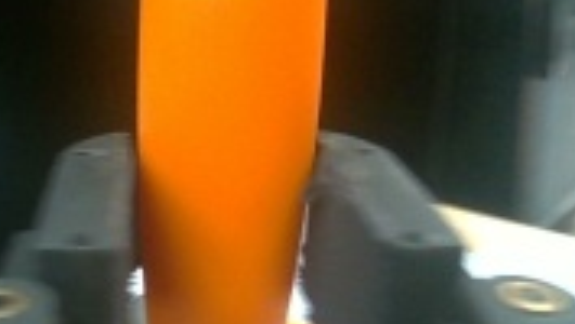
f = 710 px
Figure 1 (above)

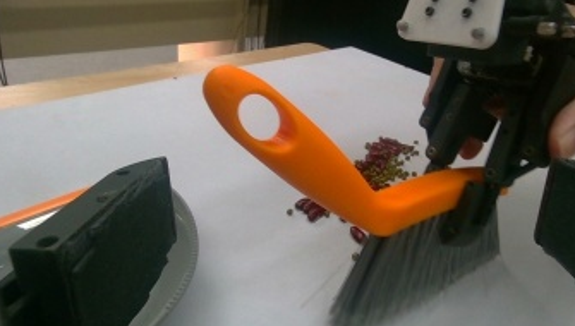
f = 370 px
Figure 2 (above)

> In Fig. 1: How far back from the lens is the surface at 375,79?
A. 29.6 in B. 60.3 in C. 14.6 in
B
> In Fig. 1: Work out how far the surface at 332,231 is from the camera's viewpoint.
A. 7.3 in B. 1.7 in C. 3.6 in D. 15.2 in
C
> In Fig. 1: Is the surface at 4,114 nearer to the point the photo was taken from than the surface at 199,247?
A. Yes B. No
B
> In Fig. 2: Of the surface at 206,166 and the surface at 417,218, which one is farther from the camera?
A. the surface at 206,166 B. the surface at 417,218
A
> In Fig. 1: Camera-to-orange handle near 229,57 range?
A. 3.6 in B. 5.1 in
A
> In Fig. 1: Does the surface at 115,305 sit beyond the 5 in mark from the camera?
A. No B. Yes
A
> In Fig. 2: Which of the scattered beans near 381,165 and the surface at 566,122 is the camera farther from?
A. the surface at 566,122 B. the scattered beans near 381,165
B
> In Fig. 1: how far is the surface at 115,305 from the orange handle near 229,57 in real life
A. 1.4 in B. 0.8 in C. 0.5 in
A
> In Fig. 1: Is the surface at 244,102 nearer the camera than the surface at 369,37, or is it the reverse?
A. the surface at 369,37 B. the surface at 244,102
B
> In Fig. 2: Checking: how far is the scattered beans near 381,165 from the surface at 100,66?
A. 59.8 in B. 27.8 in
A
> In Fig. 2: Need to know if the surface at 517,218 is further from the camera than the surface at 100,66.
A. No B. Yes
A
